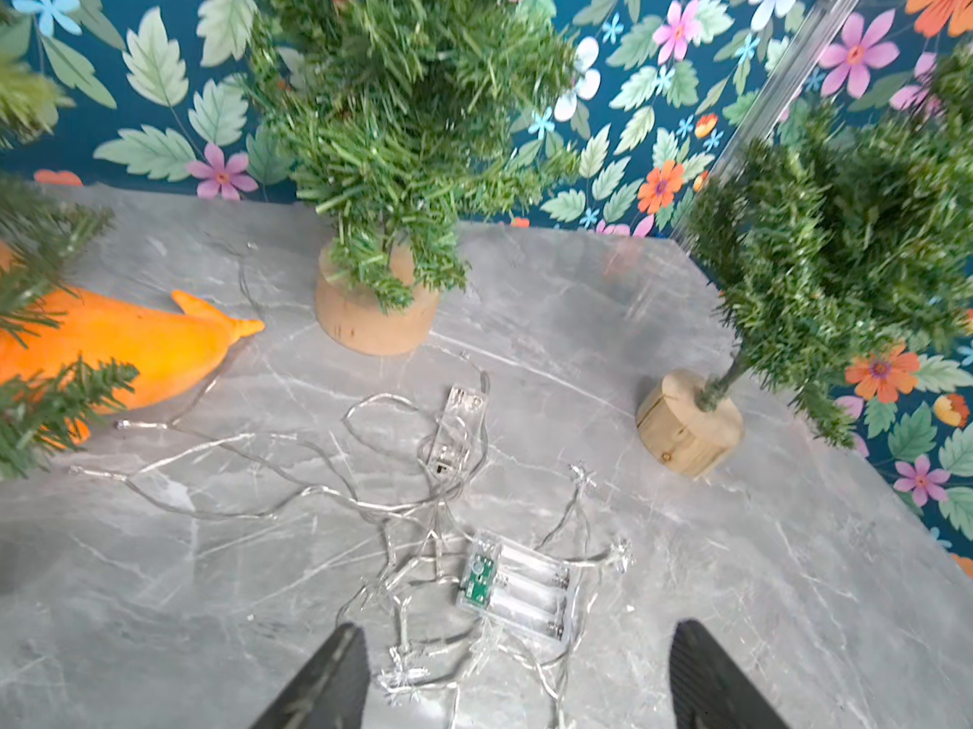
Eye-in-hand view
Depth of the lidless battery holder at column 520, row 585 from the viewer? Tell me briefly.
About 348 mm.

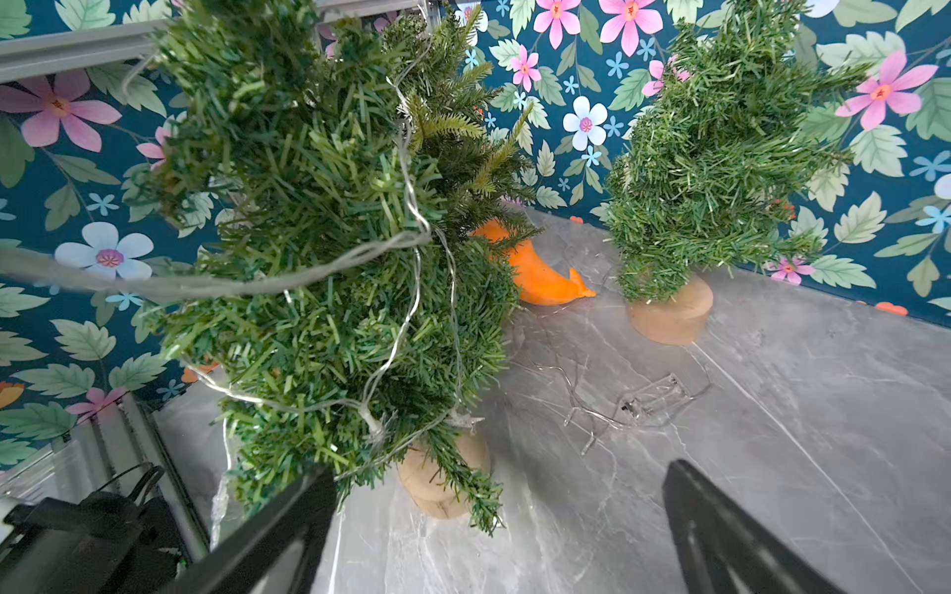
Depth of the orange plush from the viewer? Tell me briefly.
About 518 mm.

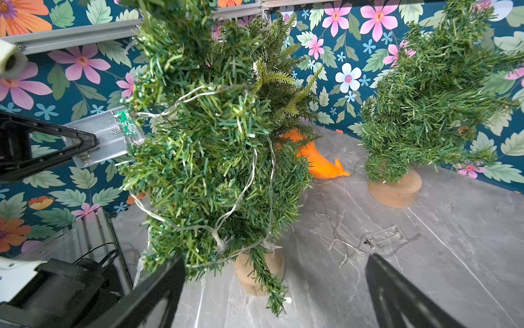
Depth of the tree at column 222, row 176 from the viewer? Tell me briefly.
About 148 mm.

